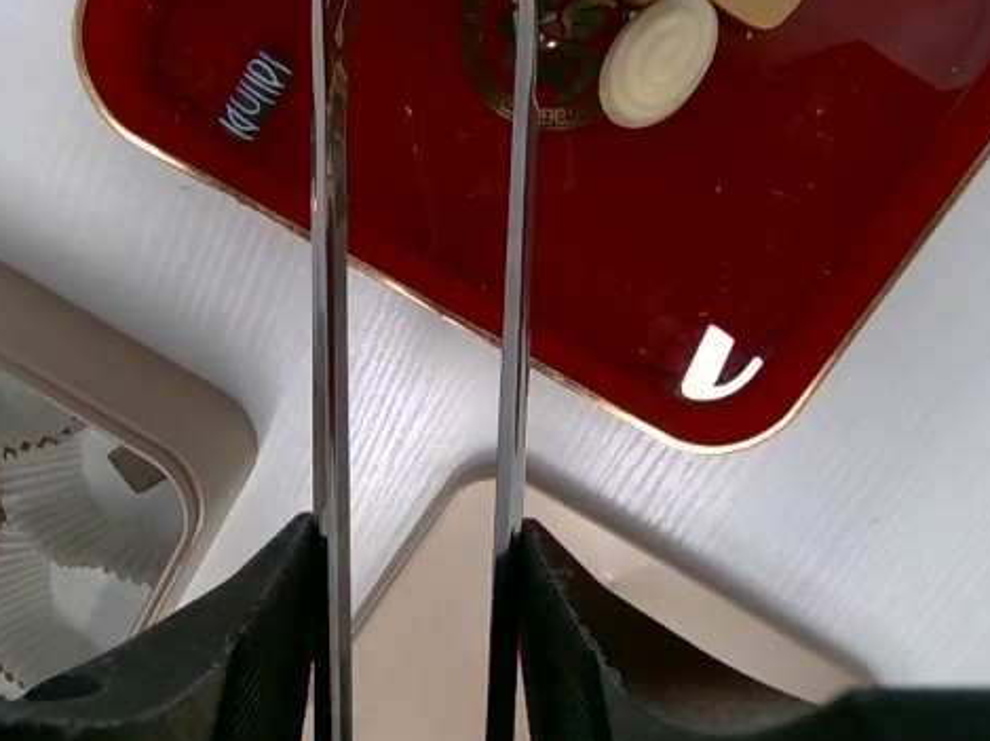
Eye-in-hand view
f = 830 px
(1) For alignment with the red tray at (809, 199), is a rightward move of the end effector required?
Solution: yes
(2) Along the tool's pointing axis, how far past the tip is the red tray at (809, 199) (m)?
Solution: about 0.129 m
